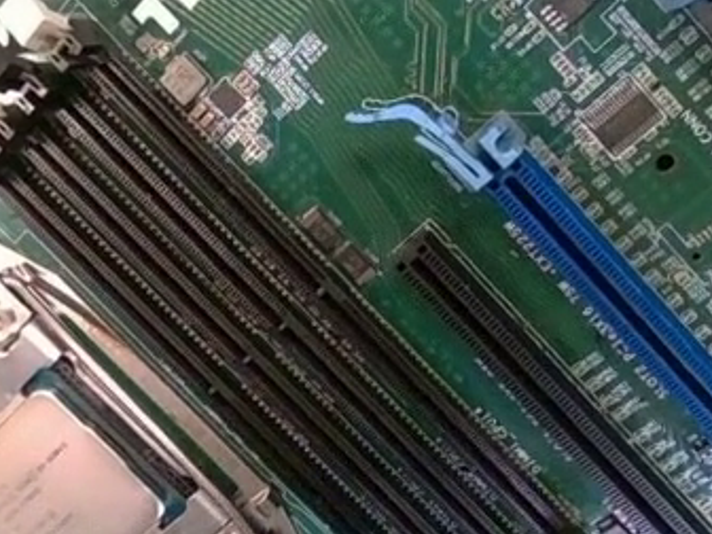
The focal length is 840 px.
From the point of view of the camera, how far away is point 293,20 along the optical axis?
6.00 inches

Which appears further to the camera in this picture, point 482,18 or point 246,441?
point 246,441

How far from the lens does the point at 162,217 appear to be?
15.8 cm

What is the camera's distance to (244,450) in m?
0.174

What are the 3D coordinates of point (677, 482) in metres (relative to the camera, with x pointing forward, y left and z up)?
(0.167, -0.062, -0.042)

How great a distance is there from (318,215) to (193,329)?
0.035 meters

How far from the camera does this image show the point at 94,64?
151 millimetres

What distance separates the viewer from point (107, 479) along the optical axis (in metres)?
0.171

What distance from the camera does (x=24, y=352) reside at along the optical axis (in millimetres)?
166

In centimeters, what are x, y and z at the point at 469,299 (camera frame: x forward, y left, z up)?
(15.1, -2.0, -0.6)

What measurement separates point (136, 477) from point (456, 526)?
68 mm

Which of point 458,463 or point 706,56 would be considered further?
point 458,463

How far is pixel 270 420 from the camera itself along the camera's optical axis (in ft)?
0.553

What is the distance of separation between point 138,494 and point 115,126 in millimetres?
77

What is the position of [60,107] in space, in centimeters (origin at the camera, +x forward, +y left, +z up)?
(15.5, 5.6, 3.0)

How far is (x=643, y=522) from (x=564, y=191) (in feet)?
0.206

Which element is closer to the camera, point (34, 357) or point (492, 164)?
point (492, 164)

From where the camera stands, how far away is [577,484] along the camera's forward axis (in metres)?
0.169

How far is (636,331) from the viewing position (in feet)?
0.488

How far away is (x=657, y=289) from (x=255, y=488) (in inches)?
3.49

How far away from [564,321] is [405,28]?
60 mm
